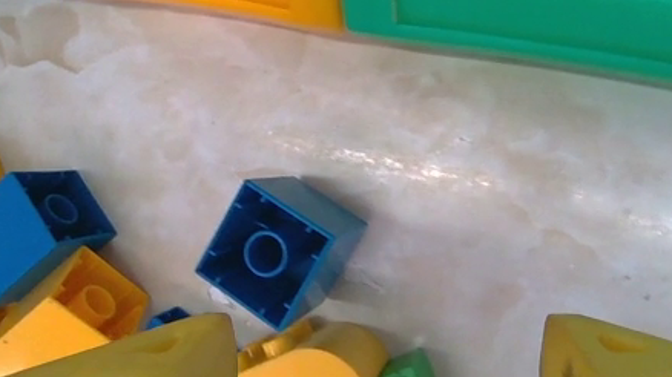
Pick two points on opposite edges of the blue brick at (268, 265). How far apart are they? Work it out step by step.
Real span ≈ 4.2 cm
Endpoints: (242, 306), (315, 192)
Apparent span = √((315 - 242)² + (306 - 192)²) = 135 px
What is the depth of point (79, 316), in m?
0.191
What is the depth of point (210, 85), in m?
0.226
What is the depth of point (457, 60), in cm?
20.6
